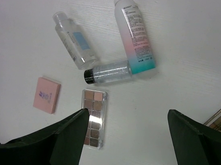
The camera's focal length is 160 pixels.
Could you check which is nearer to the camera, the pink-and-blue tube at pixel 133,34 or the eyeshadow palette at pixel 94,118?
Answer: The pink-and-blue tube
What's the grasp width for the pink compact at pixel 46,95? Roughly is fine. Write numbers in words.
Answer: Fifty-seven millimetres
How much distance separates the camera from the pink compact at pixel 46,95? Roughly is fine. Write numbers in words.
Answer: Three hundred fifty-eight millimetres
